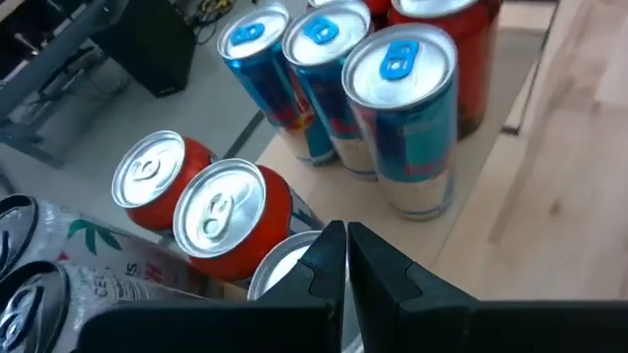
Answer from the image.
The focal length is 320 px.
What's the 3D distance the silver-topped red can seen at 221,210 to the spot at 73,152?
287.6 cm
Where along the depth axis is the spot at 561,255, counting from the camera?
32.2 cm
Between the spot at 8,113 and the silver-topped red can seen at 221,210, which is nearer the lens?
the silver-topped red can seen at 221,210
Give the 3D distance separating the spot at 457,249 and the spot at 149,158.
32.4 cm
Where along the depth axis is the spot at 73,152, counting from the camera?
238.8 cm
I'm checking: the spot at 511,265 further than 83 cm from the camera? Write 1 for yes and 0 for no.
0
